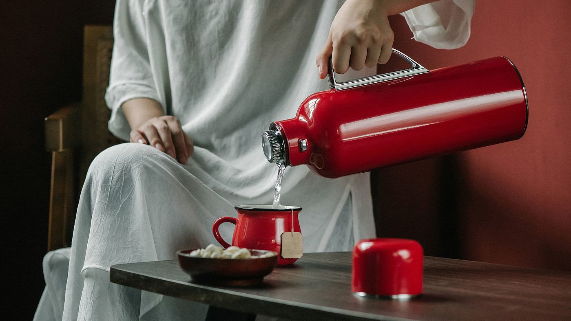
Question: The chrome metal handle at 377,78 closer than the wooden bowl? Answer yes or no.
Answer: No.

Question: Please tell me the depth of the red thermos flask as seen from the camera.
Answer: ~915 mm.

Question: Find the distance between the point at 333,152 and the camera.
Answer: ~885 mm.

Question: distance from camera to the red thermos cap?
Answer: ~734 mm.

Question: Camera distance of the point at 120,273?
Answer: ~836 mm.

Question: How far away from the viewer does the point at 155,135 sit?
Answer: ~1163 mm.

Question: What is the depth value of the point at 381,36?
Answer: ~925 mm.

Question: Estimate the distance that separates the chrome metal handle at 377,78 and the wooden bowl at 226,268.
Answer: ~327 mm.

